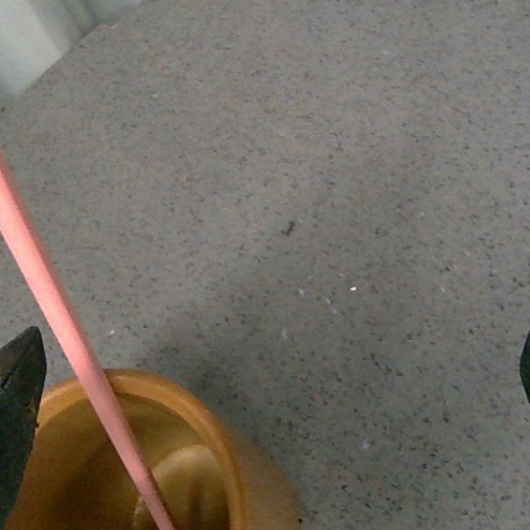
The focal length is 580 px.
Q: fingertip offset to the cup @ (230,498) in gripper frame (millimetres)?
left: 6 millimeters; down: 72 millimeters; forward: 18 millimeters
